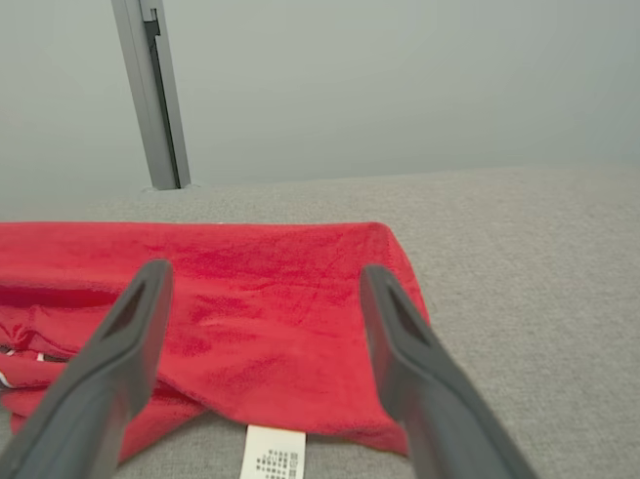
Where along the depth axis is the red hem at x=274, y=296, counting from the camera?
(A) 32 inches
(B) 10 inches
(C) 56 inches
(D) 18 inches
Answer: (B) 10 inches
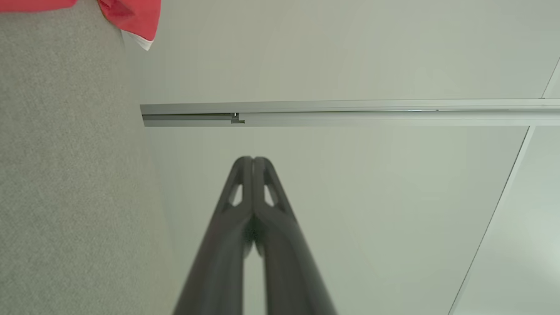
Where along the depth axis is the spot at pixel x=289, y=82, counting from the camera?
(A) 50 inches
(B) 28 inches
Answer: (B) 28 inches
